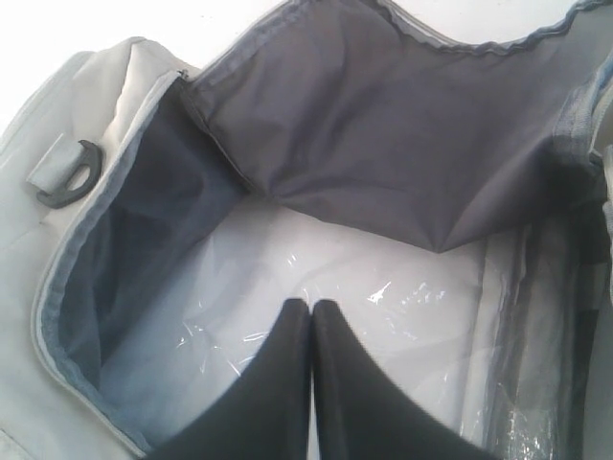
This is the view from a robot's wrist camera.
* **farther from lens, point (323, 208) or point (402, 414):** Point (323, 208)
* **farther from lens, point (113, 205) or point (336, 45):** Point (336, 45)
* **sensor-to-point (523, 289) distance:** 31 centimeters
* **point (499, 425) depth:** 26 centimeters
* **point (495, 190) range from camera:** 25 centimeters
